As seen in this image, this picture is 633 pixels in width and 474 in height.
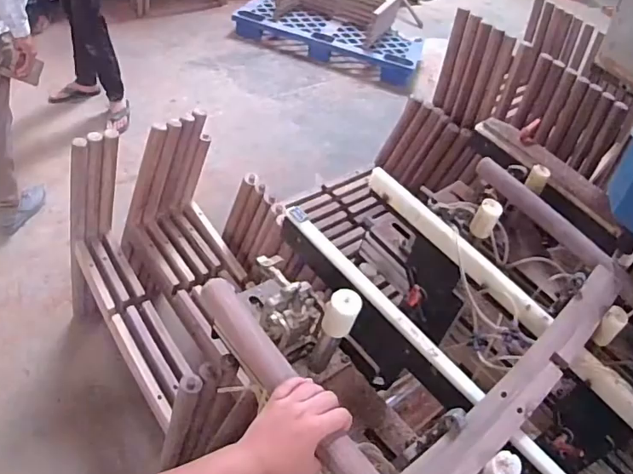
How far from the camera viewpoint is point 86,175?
1.17 metres

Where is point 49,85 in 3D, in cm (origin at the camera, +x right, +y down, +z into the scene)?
(-131.6, -72.2, 228.0)

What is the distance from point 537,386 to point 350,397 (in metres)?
0.28

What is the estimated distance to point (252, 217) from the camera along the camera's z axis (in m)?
1.32

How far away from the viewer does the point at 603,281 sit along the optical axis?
0.83m

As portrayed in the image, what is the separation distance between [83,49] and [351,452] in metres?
2.16

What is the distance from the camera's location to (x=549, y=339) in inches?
28.68

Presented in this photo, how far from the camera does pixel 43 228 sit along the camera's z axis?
1750mm

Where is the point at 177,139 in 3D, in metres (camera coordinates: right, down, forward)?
(-0.357, -0.249, 1.307)

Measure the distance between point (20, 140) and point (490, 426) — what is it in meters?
2.20

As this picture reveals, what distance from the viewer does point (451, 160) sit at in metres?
1.57

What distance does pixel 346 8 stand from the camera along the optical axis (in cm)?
308.1

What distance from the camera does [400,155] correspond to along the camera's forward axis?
1.71 metres

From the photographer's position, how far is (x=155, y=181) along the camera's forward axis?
1347 mm

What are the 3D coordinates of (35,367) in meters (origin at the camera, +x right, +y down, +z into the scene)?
(-0.814, 0.425, 1.383)
